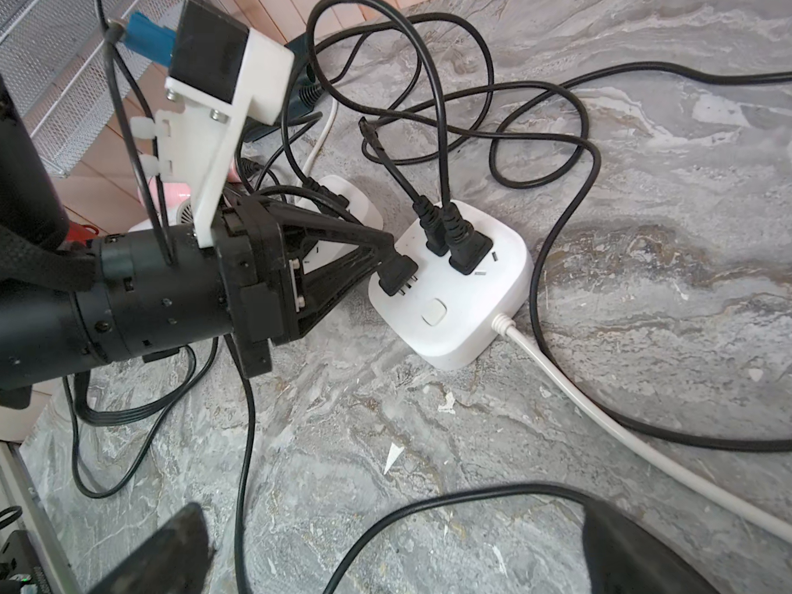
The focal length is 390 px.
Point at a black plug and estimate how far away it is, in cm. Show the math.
Pixel: (398, 267)
Edge pixels: (382, 289), (411, 259)
Apparent size = √((411 - 382)² + (289 - 259)²) = 42 px
Real size ≈ 2.7 cm
Distance from the camera = focal length · real size / apparent size = 390 · 2.7 / 42 = 25.1 cm
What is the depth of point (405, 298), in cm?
27.1
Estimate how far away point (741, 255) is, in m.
0.210
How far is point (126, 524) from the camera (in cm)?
36.4
